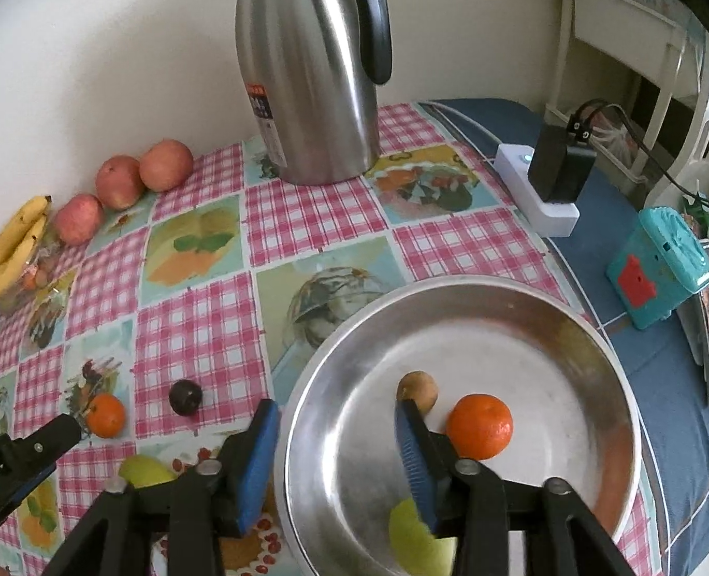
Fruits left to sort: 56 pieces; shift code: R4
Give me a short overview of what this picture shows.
A table with a patchwork-style patterned cloth holds a wide metal bowl, a tall metal jug and various loose fruits. Some of the fruit is in the bowl and the rest is spread over the cloth. Dark gripper fingers reach in from the bottom, and there is a power strip with a plugged-in adapter to the right.

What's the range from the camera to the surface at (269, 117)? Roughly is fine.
0.26 m

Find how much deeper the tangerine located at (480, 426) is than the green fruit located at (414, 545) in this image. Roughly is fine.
0.04 m

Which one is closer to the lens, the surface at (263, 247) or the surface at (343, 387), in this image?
The surface at (343, 387)

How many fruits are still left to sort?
56 pieces

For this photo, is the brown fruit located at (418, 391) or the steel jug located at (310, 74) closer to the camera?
The brown fruit

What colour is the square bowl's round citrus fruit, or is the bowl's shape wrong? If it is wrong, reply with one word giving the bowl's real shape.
Round

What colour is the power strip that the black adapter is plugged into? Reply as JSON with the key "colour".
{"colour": "white"}

